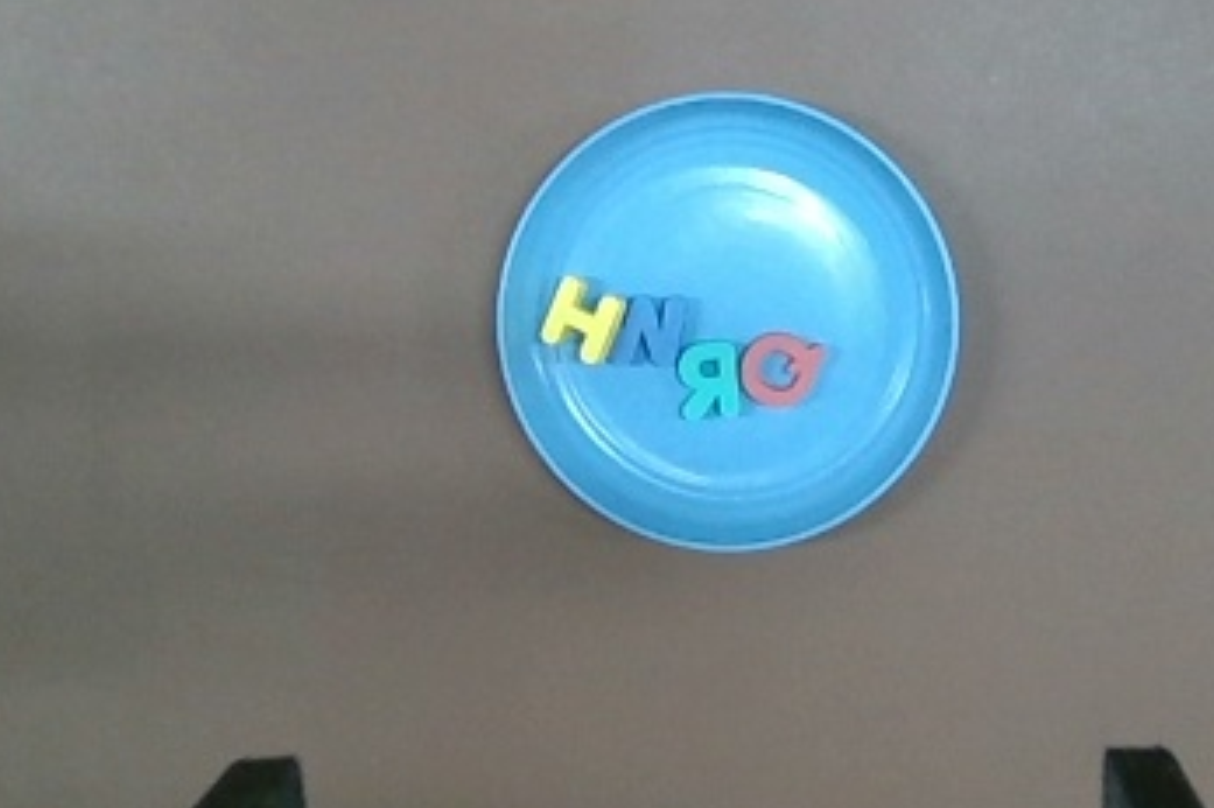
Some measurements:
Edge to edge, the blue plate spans 7.8in.
